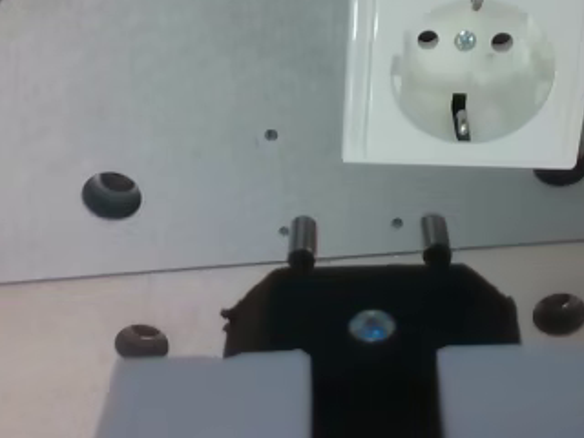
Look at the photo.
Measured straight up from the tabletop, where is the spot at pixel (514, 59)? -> 35 mm.
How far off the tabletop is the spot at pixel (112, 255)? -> 0 mm.
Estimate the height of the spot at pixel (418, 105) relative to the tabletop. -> 43 mm.
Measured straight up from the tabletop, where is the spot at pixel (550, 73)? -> 48 mm.
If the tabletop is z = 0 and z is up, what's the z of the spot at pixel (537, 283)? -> 0 mm.
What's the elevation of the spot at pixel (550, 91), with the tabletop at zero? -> 49 mm.
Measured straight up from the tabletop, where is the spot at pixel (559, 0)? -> 49 mm.
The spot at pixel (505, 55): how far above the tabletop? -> 33 mm.
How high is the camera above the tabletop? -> 287 mm.
